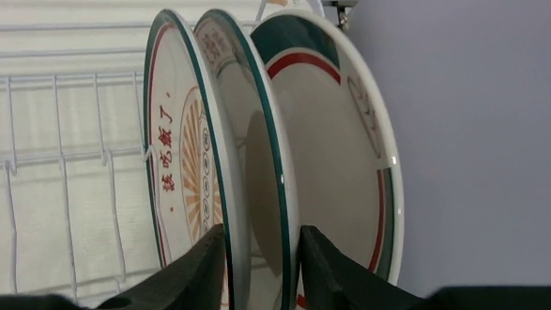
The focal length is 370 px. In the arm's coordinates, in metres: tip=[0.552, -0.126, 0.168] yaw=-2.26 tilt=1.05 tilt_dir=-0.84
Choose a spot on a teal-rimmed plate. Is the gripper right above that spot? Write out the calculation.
Teal-rimmed plate: pixel (229, 51)
Going straight down, the gripper lands at: (261, 234)
Offset right in the picture ~ -0.013 m
Offset up in the picture ~ 0.077 m
Picture right, in the arm's axes = (cos(yaw), sin(yaw)) = (cos(-2.26), sin(-2.26)) = (-0.636, -0.772)
Picture up, in the arm's axes = (-sin(yaw), cos(yaw)) = (0.772, -0.636)
Move = offset right * picture right + offset up * picture up = -0.013 * (-0.636, -0.772) + 0.077 * (0.772, -0.636) = (0.068, -0.039) m
Target = tip + move = (0.552, -0.126) + (0.068, -0.039) = (0.620, -0.165) m
Length of the move = sqrt(0.068**2 + (-0.039)**2) = 0.078 m
Lined up (within 0.02 m)? 0.078 >= 0.02, so no
